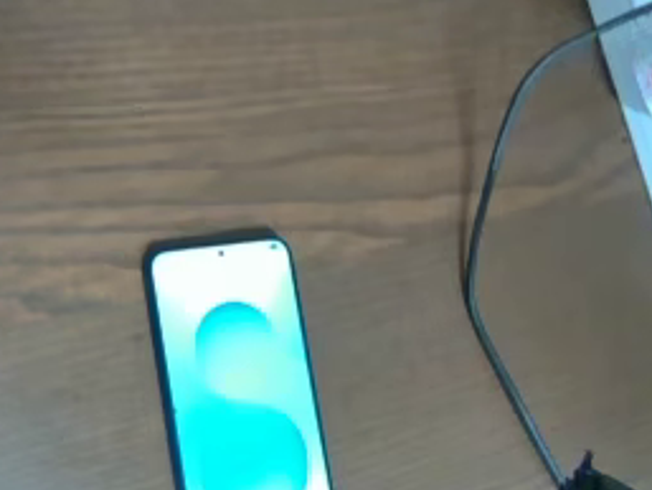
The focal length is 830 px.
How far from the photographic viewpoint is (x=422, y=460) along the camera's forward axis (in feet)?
1.442

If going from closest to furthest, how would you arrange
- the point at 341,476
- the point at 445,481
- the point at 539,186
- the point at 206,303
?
the point at 206,303 → the point at 341,476 → the point at 445,481 → the point at 539,186

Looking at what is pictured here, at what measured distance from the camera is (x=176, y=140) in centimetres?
39.1

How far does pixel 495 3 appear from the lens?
20.94 inches

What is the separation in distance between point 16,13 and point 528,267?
31.7cm

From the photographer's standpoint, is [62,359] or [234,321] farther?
[234,321]

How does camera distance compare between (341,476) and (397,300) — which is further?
(397,300)

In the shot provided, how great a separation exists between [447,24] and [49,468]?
1.110 feet

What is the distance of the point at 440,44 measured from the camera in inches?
19.67

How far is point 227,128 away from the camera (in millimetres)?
408

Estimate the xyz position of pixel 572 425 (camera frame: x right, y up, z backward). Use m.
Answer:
(0.133, -0.100, -0.501)

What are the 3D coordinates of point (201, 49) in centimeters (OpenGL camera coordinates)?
(-6.3, 9.8, -40.8)

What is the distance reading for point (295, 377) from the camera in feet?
1.299

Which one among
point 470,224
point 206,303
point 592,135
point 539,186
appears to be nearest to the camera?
point 206,303

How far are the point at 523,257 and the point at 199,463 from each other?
9.30 inches

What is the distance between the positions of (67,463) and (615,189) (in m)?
0.383

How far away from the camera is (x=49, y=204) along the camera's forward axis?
349 millimetres

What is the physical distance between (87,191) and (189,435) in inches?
4.63

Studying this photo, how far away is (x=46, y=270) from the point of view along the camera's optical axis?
0.344 meters

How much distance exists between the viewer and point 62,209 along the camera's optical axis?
1.156 ft

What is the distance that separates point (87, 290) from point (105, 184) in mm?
50

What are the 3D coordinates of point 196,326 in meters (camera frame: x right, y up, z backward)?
(-0.059, -0.037, -0.372)

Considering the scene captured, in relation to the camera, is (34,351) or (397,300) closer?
(34,351)
